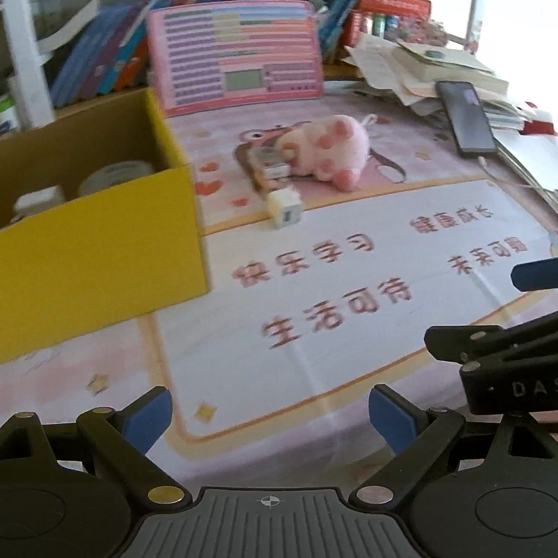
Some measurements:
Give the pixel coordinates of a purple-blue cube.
purple-blue cube not found
